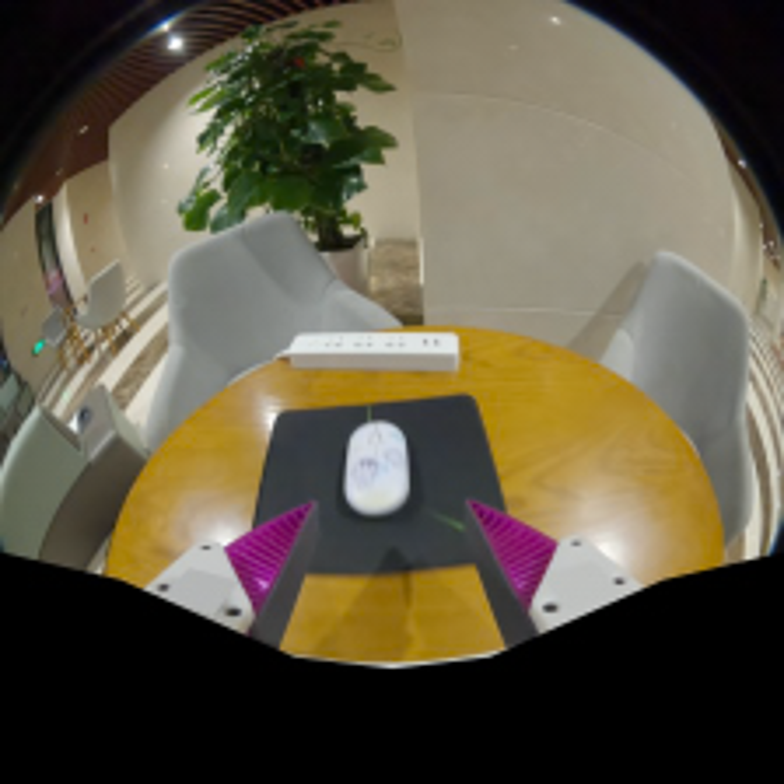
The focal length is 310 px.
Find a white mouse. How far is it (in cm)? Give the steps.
Location: (376, 460)
Opposite edges: (348, 469), (407, 469)
Size in the image = 407 - 348 = 59 px
True size ≈ 5.5 cm
Depth = focal length × true size / size in the image = 310 × 5.5 / 59 = 28.9 cm
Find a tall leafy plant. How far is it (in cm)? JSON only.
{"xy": [295, 155], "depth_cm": 95.1}
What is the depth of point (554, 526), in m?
0.24
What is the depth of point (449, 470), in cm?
29.4
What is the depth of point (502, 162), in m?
0.55
